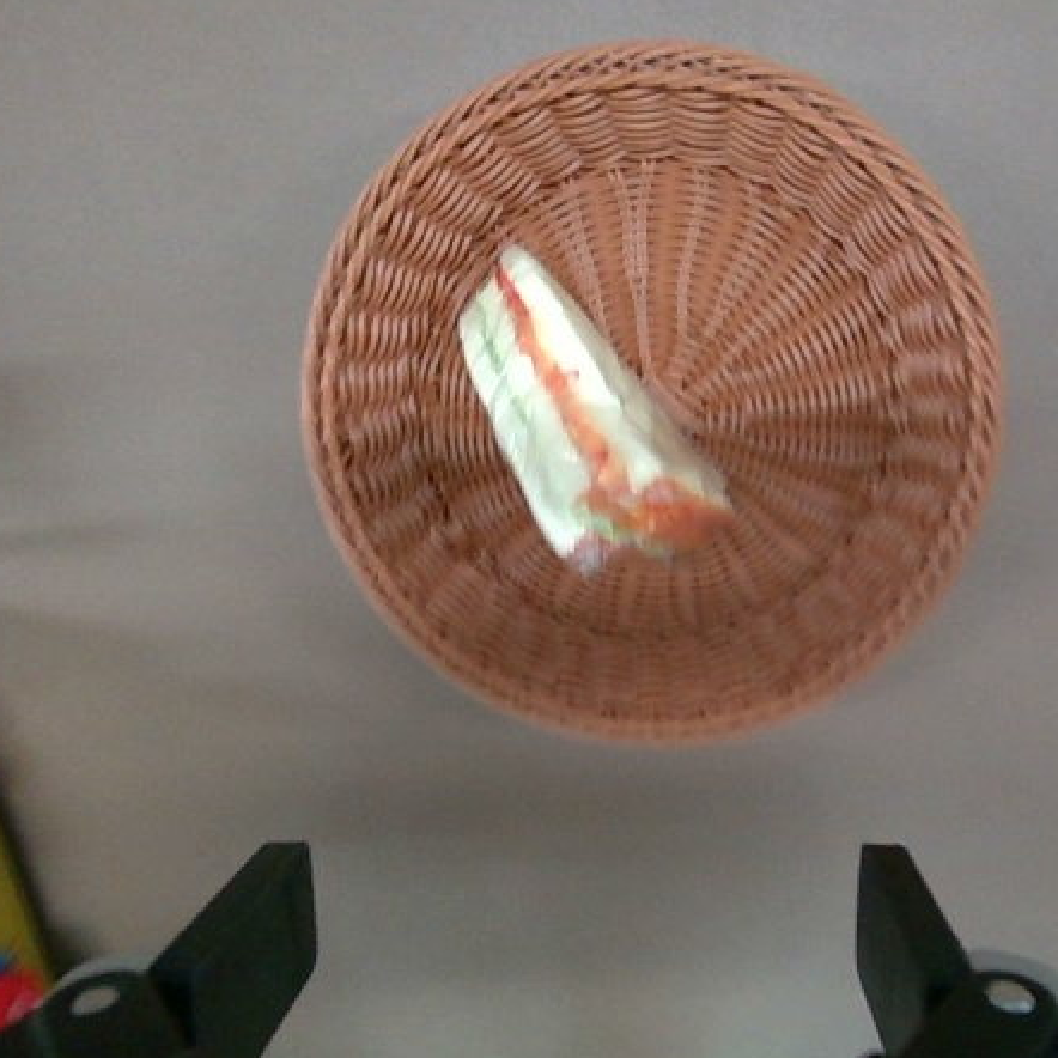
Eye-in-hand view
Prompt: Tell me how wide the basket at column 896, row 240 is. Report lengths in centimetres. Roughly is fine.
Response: 29 cm.

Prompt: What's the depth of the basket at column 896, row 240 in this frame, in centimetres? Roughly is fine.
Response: 38 cm.

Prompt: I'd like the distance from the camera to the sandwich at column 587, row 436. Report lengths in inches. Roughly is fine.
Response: 13 in.

